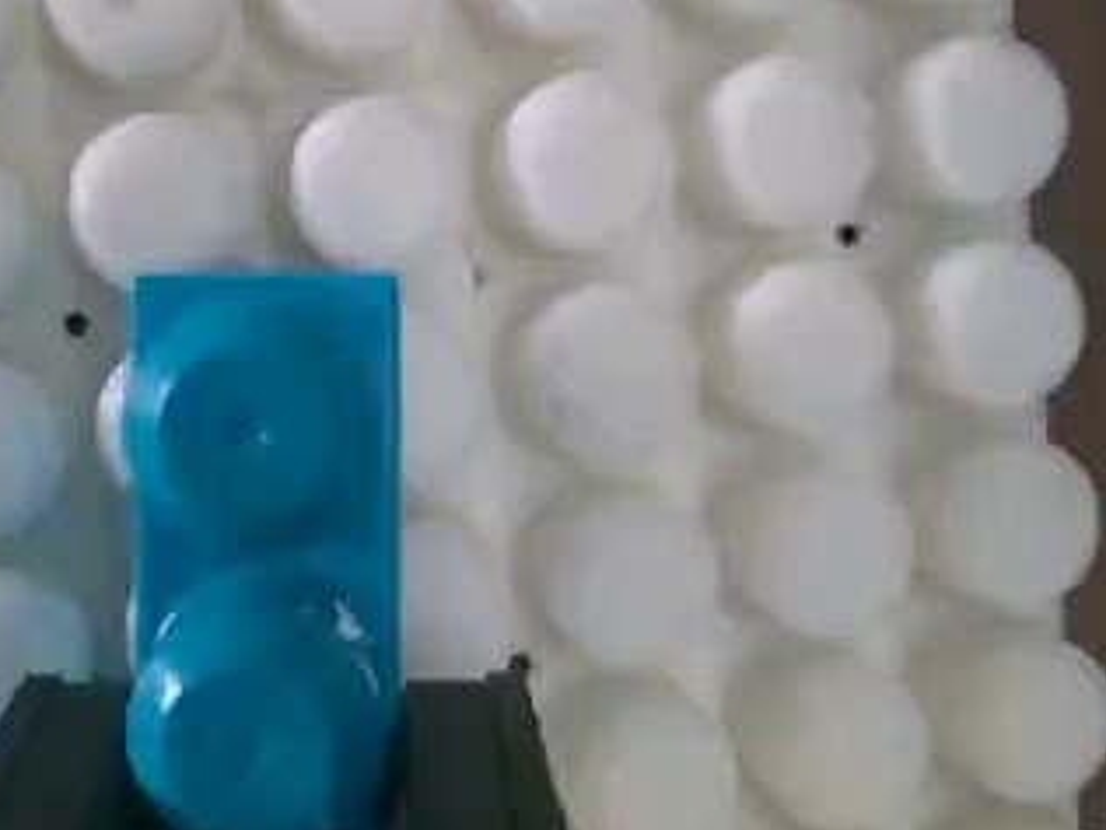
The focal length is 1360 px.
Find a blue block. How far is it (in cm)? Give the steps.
Position in the image: (260, 393)
Edges: (134, 568), (396, 562)
Span in the image = √((396 − 134)² + (568 − 562)²) = 262 px
Physical span ≈ 2.6 cm
Distance = focal length × physical span ÷ span in the image = 1360 × 2.6 ÷ 262 = 13.5 cm
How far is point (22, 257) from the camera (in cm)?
19.3
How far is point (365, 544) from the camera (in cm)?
13.6
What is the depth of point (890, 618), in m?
0.213
